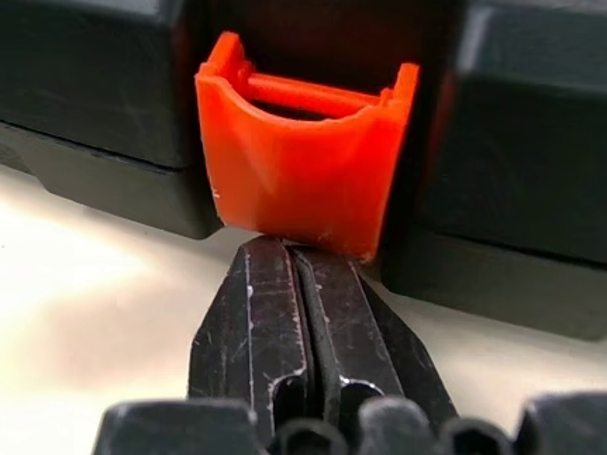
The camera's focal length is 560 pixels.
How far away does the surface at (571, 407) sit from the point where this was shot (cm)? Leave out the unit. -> 5.5
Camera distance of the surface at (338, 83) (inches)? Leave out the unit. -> 2.9
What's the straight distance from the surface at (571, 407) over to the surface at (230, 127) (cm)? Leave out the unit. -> 4.8
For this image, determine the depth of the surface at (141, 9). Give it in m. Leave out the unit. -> 0.065
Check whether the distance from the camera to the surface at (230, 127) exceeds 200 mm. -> No
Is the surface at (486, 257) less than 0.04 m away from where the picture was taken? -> No
